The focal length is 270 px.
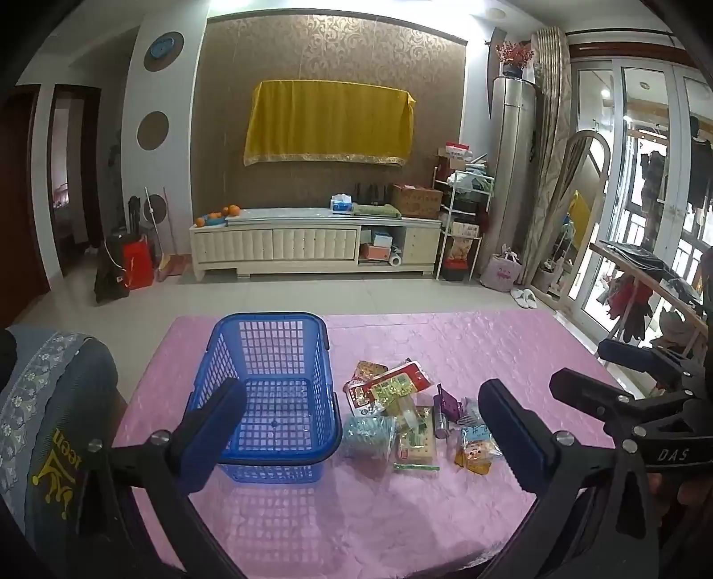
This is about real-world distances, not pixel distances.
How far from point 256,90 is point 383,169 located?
1.103m

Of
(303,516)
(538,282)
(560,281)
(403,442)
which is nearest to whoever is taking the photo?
(303,516)

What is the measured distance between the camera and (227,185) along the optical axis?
5.569ft

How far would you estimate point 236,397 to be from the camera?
0.098 m

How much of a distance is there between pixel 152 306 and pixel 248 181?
108.9 cm

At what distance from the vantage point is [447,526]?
25.5 centimetres

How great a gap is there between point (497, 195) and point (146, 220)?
2.651 m

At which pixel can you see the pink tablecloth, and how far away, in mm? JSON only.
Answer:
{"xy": [357, 512], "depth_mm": 276}

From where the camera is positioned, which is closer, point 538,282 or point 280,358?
point 280,358

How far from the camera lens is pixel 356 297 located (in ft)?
5.446

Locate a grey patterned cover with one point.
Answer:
(45, 428)

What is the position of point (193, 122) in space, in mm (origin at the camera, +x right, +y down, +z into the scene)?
(-1204, -1266, 1386)

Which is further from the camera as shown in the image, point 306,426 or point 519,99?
point 519,99

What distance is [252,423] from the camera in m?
0.382

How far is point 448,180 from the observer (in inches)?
66.44

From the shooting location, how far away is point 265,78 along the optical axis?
1.344m

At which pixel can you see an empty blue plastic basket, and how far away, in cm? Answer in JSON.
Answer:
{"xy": [272, 392], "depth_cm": 44.6}

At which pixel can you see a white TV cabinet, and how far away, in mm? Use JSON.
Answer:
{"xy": [312, 245], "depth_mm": 1713}

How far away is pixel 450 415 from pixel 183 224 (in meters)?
2.130

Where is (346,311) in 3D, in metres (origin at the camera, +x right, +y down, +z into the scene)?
(-0.083, 0.069, 1.520)

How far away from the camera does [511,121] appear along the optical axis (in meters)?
1.461
